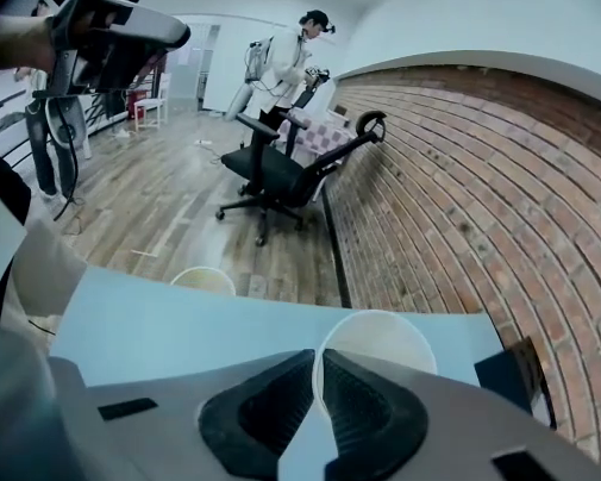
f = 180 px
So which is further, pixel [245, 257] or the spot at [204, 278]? Pixel [245, 257]
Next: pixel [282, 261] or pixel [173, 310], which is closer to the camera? Pixel [173, 310]
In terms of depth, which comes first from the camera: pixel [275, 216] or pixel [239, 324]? Pixel [239, 324]
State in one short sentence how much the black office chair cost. I can't tell the chair's price from the photo.
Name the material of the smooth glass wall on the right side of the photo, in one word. Brick
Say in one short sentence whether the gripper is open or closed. The gripper looks closed or nearly closed, with its two black fingers close together around the rim of a white cup-like object.
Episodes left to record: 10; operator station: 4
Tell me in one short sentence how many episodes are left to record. There are 10 episodes left to record.
